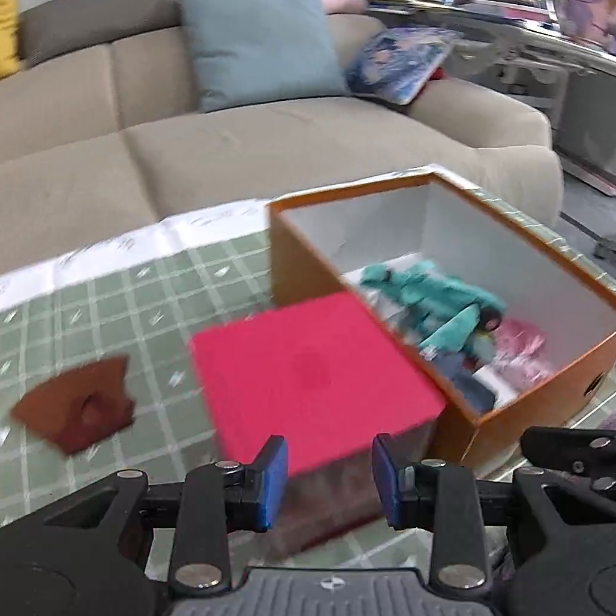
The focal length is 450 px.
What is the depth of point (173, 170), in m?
0.737
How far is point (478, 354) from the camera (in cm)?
38.4
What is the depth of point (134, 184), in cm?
72.5
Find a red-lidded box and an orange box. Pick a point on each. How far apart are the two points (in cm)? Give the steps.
Red-lidded box: at (315, 372), depth ≈ 24.8 cm
Orange box: at (331, 231), depth ≈ 46.1 cm
Gap across the image ≈ 13.1 cm
Depth gap = 46.1 − 24.8 = 21.3 cm
Straight-line distance = √(gap across the image² + depth gap²) = √(13.1² + 21.3²) = 25.0 cm
